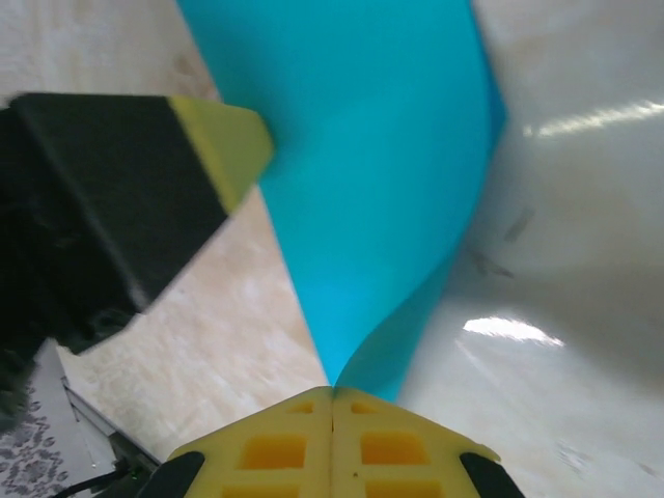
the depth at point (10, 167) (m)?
around 0.089 metres
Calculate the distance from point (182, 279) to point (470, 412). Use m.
around 0.166 metres
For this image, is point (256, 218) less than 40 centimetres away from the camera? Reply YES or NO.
YES
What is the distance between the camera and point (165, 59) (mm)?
around 175 millimetres
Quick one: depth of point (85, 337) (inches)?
around 4.1 inches
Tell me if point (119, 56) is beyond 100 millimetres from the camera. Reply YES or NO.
YES
